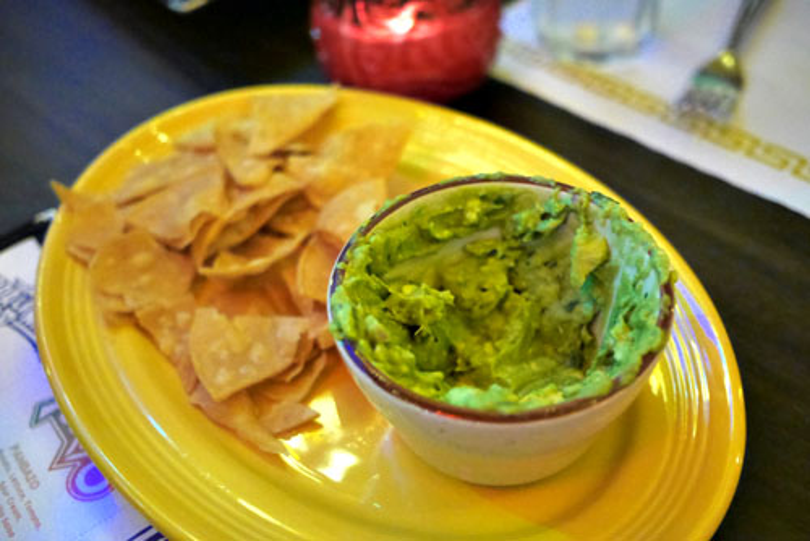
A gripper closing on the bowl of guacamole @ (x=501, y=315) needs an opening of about 11.9 cm.
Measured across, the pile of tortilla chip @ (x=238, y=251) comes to 13.2 cm.
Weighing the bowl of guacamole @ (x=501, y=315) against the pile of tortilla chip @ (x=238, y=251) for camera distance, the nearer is the bowl of guacamole.
